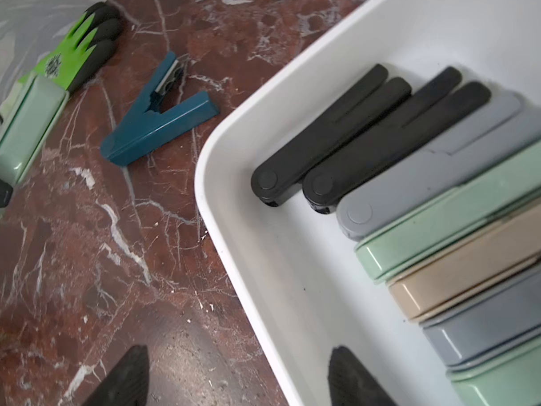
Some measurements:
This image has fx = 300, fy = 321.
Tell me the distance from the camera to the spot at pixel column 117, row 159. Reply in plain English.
From where the picture was taken, the spot at pixel column 117, row 159 is about 32.1 cm away.
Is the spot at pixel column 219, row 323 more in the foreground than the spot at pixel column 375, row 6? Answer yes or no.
No
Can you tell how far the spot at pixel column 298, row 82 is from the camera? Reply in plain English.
Relative to the camera, the spot at pixel column 298, row 82 sits at a depth of 22.9 cm.
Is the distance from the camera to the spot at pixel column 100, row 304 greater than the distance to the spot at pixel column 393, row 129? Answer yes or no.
Yes
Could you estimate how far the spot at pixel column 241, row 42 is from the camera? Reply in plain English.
The depth of the spot at pixel column 241, row 42 is 33.5 cm.
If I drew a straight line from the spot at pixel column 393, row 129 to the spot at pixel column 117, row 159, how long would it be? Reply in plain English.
The actual distance between the spot at pixel column 393, row 129 and the spot at pixel column 117, row 159 is close to 27.9 cm.
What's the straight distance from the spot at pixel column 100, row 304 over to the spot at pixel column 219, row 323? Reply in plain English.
The spot at pixel column 100, row 304 and the spot at pixel column 219, row 323 are 13.9 cm apart.
